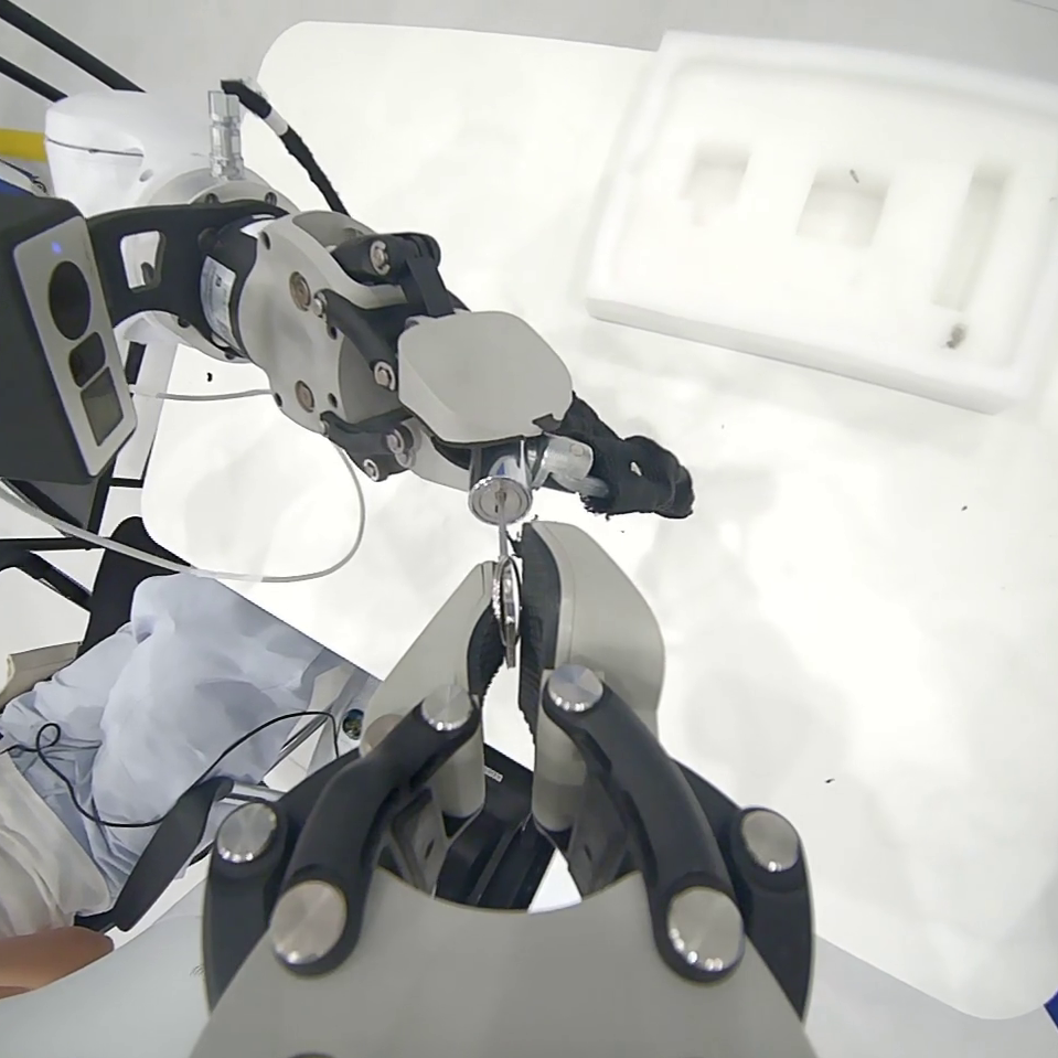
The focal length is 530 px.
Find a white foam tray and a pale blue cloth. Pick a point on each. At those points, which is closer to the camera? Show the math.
White foam tray: at (889, 220), depth ≈ 33.8 cm
Pale blue cloth: at (198, 665), depth ≈ 58.3 cm
Comparison: 33.8 < 58.3
Closer to the camera: white foam tray
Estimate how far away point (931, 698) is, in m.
0.371
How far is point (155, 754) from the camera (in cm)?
62.1
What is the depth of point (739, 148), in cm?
36.5
